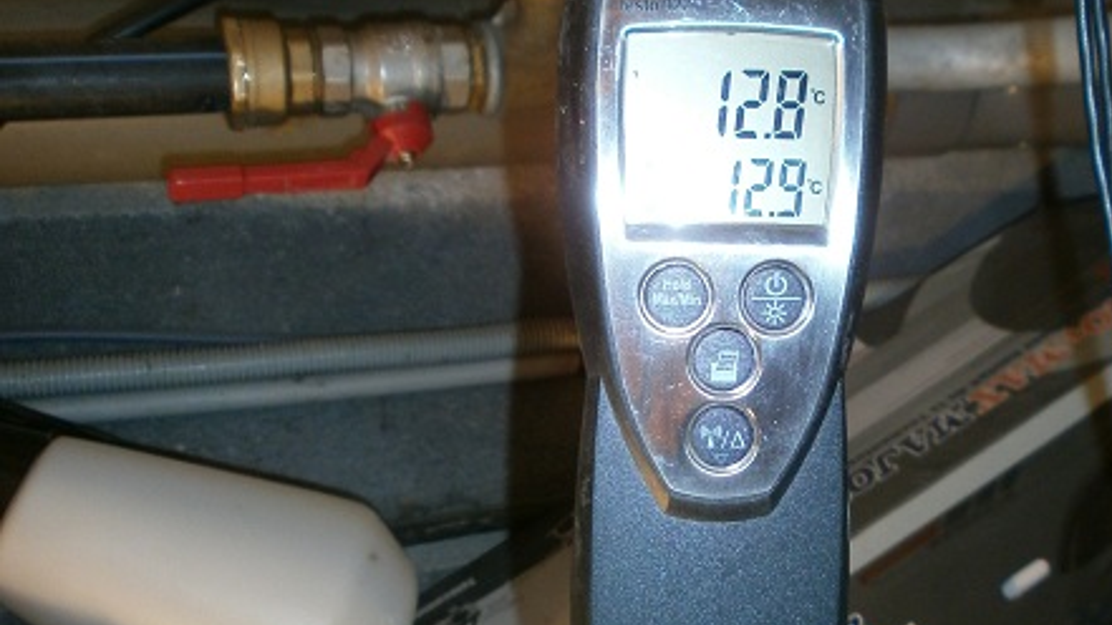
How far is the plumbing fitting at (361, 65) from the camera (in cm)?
68.0
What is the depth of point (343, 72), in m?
0.66
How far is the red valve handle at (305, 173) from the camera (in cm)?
68.0
